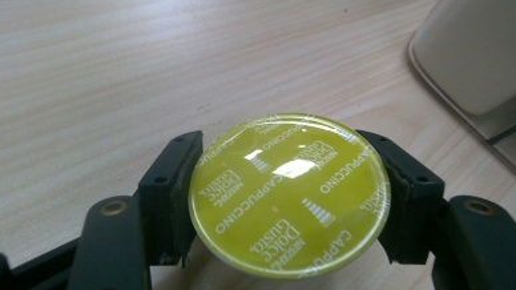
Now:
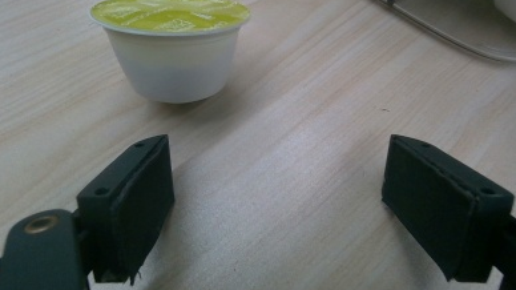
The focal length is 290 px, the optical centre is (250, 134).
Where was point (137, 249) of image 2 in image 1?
on the gripper
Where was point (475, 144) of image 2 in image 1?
out of view
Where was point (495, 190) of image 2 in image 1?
on the gripper
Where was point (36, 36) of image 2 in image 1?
[137, 112]
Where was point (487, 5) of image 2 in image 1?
out of view
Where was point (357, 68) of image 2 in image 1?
hidden
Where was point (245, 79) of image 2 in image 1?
hidden
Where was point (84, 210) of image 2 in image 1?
on the gripper
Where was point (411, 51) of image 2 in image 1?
[511, 198]
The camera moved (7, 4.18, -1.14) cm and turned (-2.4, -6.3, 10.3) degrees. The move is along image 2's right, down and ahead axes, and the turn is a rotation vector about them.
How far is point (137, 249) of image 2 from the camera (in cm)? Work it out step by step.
Same point in image 1: it moves with the camera, so can't triangulate
Depth ≈ 7.0 cm
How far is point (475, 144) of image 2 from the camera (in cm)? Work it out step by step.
Same point in image 1: out of view, so can't triangulate
Depth ≈ 11.5 cm
